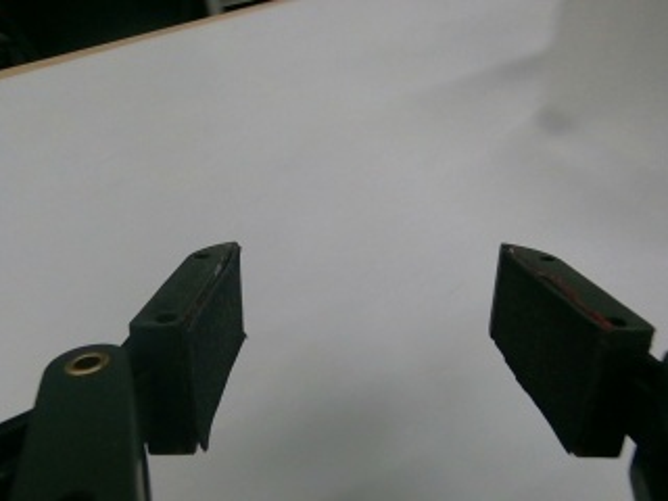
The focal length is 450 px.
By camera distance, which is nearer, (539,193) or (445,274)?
(445,274)

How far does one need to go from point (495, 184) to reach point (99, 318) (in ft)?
0.640

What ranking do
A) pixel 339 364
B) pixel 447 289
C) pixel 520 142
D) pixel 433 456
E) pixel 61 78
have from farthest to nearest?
pixel 61 78 > pixel 520 142 > pixel 447 289 > pixel 339 364 > pixel 433 456

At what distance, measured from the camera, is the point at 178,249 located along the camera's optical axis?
21.1 centimetres

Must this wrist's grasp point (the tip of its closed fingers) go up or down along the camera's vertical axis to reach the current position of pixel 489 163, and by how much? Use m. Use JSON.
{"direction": "up", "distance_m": 0.054}

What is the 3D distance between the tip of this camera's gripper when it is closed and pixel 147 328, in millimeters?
58

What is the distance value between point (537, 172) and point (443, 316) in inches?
4.17

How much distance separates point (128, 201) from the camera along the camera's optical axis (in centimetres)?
23.5

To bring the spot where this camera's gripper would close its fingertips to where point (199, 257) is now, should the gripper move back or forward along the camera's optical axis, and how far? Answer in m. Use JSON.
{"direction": "back", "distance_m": 0.019}

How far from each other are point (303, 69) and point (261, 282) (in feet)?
0.618

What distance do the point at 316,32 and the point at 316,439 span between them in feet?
1.039

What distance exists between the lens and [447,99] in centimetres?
28.5

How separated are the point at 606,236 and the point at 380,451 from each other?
14.0 centimetres

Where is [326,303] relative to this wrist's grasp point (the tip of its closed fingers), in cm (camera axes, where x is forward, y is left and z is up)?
(7.3, 1.1, -1.4)

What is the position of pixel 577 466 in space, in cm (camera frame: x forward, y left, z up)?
(14.2, -7.6, -6.8)

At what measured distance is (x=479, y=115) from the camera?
272 mm

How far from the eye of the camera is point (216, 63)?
0.333m

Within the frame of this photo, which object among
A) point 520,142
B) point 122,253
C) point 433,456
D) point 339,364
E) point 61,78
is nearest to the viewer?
point 433,456

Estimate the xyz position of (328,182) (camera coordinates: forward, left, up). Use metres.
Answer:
(0.237, 0.003, 0.035)

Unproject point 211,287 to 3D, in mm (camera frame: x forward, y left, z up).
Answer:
(83, 22, -7)

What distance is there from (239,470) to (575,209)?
0.186 m

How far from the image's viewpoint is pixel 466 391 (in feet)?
0.525

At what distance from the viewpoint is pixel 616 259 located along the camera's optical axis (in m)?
0.195

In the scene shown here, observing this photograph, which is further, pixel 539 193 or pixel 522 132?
pixel 522 132

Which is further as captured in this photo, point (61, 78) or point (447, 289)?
point (61, 78)

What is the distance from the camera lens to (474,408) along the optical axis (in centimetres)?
15.6

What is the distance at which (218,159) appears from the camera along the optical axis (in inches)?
10.04
